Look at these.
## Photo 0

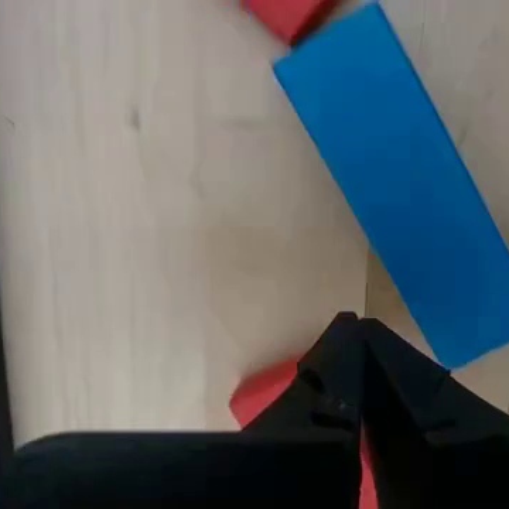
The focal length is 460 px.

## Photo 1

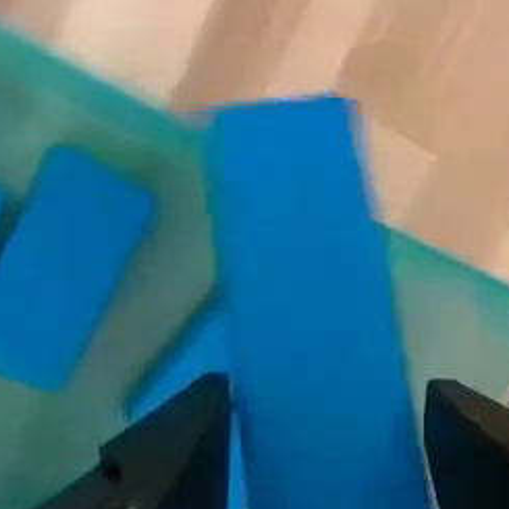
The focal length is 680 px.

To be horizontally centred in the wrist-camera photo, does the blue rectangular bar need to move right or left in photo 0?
left
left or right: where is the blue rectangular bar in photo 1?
left
